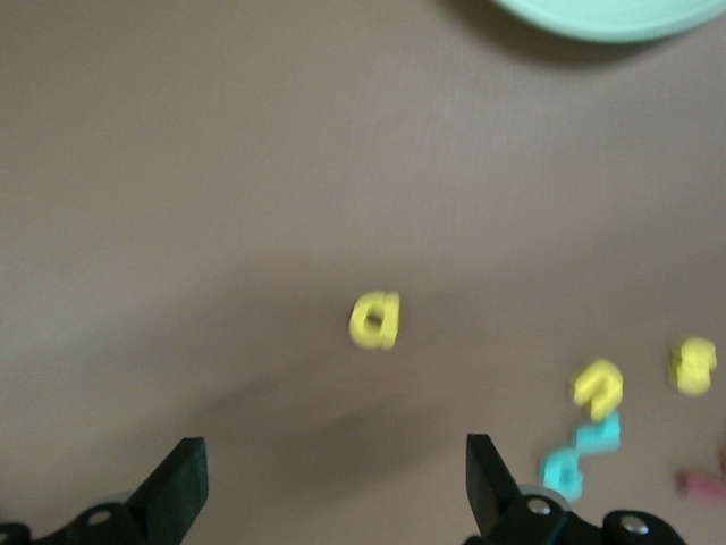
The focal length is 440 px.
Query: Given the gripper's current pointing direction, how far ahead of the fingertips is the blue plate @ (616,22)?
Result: 6.5 centimeters more.
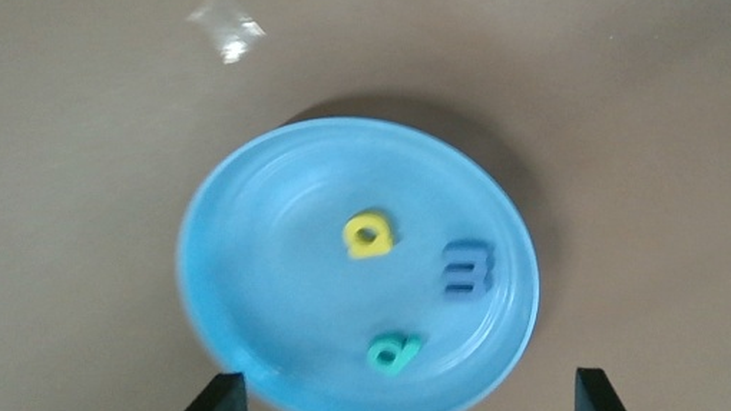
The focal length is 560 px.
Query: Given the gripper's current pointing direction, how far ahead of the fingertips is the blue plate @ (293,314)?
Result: 16.8 centimeters more.
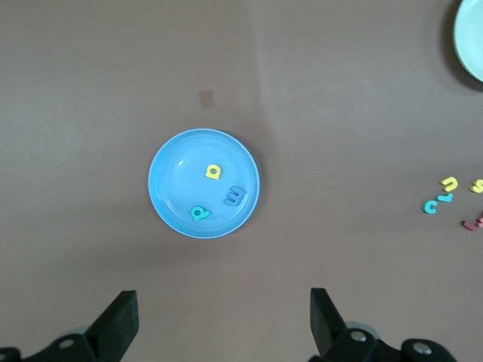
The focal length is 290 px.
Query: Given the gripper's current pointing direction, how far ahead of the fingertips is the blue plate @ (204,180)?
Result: 37.9 centimeters more.
